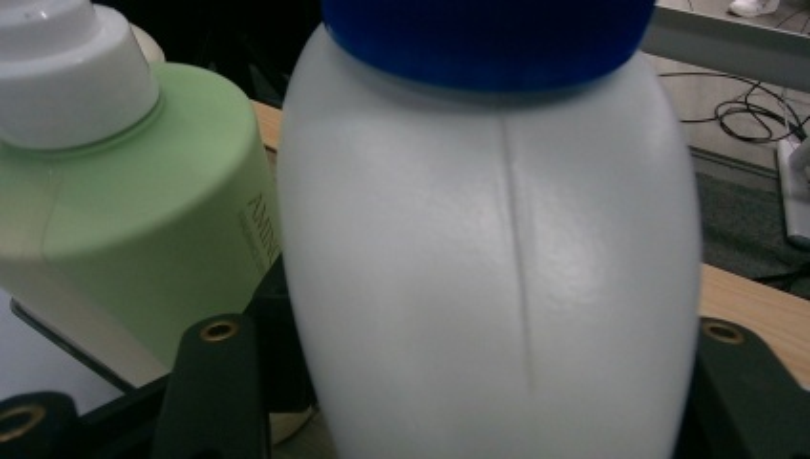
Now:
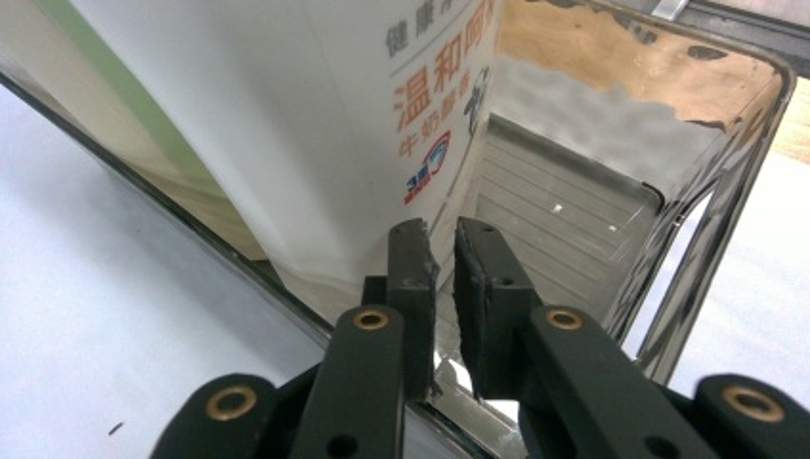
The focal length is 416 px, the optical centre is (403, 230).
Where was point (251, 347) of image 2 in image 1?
out of view
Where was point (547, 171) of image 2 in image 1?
hidden
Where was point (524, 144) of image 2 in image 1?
hidden
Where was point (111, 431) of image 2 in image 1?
out of view
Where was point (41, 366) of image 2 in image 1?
out of view
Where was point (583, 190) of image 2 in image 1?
hidden
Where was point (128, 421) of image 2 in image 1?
out of view
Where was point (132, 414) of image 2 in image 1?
out of view
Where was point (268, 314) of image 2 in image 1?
out of view
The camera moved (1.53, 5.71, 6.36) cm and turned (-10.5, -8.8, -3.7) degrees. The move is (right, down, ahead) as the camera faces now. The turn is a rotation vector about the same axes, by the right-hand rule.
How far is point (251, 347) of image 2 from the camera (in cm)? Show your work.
Match in image 1: out of view, so can't triangulate
Estimated depth: about 17.3 cm
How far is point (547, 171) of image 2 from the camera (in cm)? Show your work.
Match in image 1: hidden, so can't triangulate
Estimated depth: about 20.7 cm
